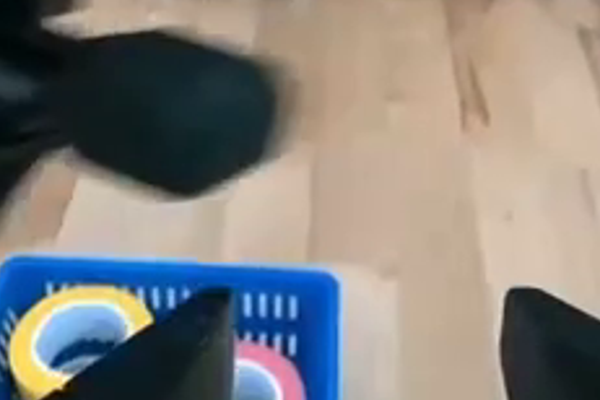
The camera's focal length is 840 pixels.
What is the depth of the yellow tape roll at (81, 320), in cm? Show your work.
Real span ≈ 5.7 cm
Edges: (12, 371), (124, 291)
Span in pixels = √((124 − 12)² + (371 − 291)²) = 138 px
Depth = focal length × real span / span in pixels = 840 × 5.7 / 138 = 34.7 cm
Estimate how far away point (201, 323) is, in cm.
9.1
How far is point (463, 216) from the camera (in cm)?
48.4
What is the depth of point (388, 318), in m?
0.431
